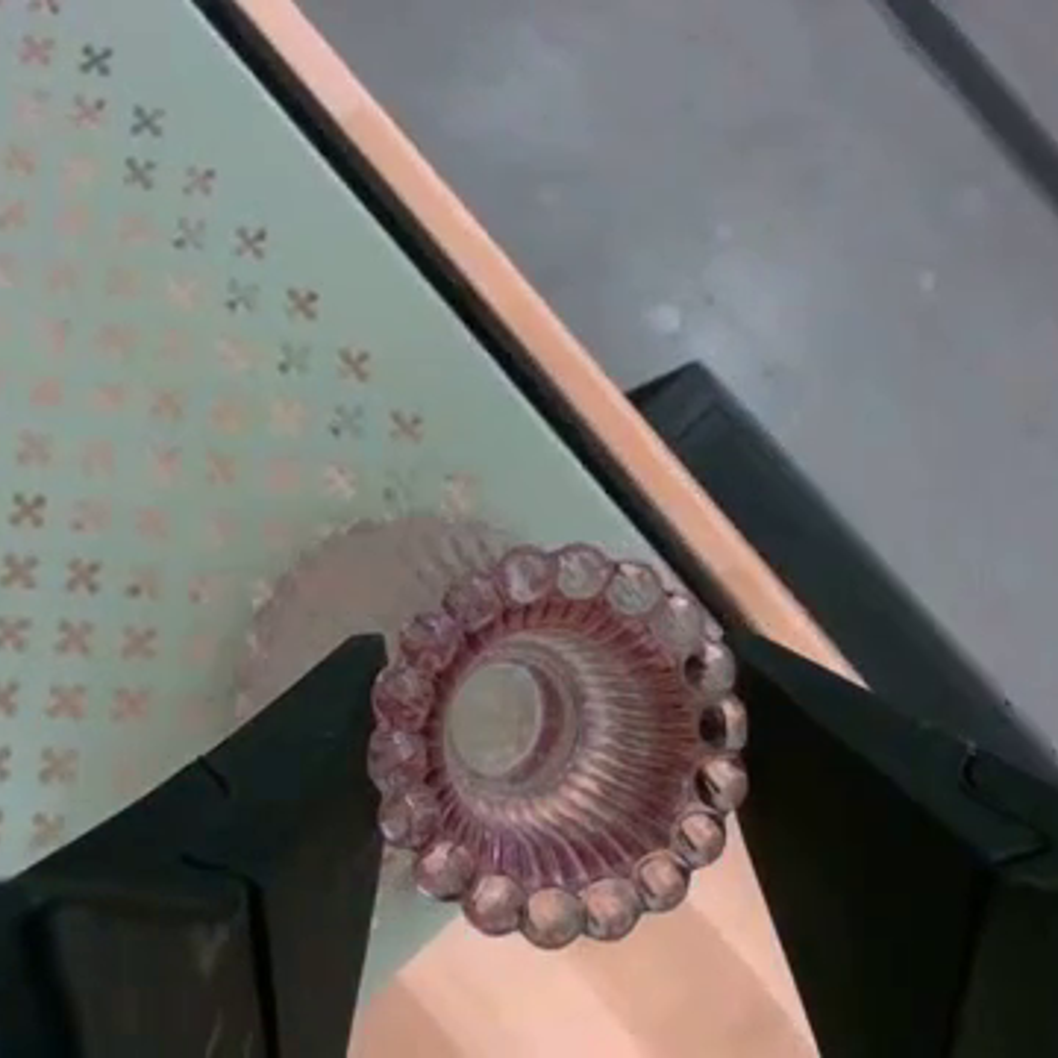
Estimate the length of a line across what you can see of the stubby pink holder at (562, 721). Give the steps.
True size ≈ 4.1 cm
Edge pixels: (556, 551), (556, 947)
Apparent size = 947 - 551 = 396 px
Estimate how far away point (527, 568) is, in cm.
10.4
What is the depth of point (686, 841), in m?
0.10
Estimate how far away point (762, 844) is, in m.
0.09
